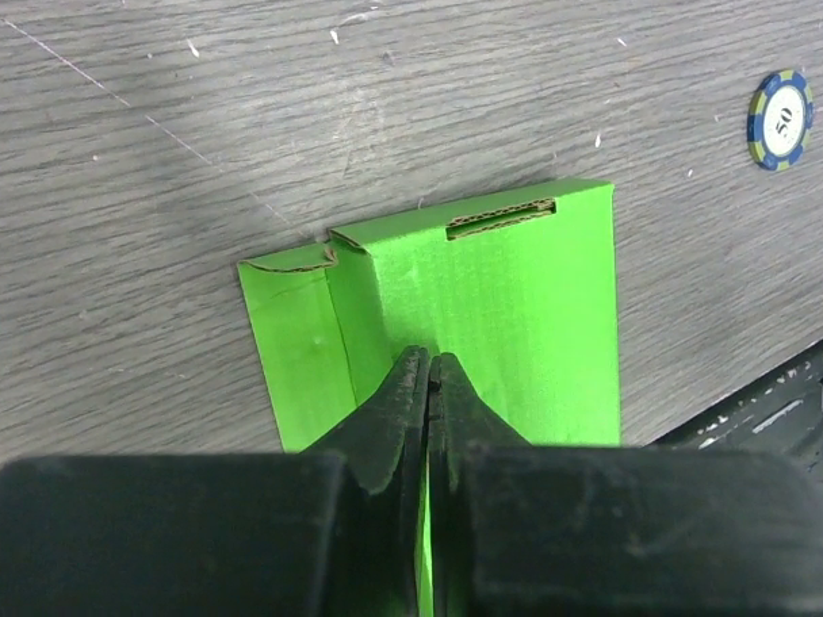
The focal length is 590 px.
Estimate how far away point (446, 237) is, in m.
0.14
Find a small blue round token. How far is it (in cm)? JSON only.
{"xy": [774, 133], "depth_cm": 23.7}
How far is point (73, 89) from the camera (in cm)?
12.4
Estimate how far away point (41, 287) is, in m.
0.13
